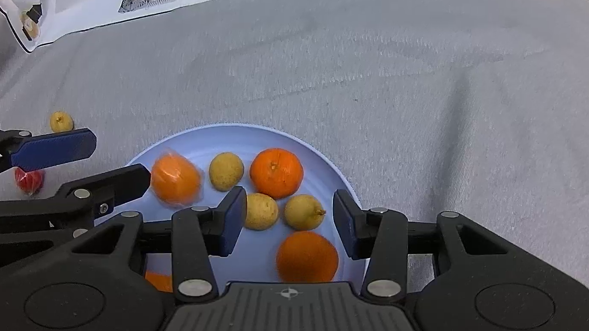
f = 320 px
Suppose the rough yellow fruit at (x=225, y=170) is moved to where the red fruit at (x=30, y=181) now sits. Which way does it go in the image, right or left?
left
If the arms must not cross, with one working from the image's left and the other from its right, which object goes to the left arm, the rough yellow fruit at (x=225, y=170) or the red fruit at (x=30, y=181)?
the red fruit
